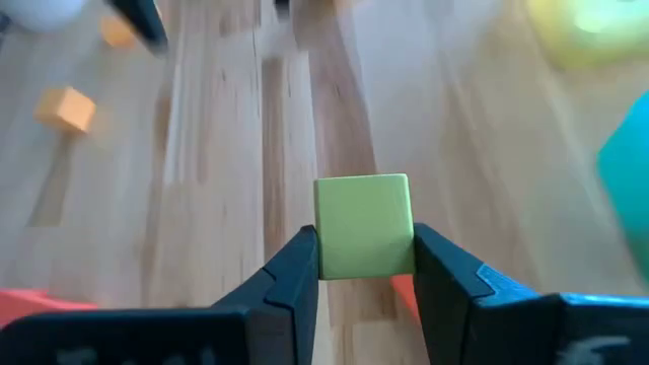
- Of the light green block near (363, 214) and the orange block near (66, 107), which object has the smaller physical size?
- the light green block
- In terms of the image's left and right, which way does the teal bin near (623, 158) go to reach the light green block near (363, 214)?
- left
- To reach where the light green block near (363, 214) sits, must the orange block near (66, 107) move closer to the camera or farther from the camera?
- closer
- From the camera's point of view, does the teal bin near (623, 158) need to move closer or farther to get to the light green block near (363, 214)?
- closer
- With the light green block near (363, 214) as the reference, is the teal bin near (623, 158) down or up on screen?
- up
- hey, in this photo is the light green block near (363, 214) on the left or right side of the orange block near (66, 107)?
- right
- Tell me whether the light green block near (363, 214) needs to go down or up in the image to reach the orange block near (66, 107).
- up
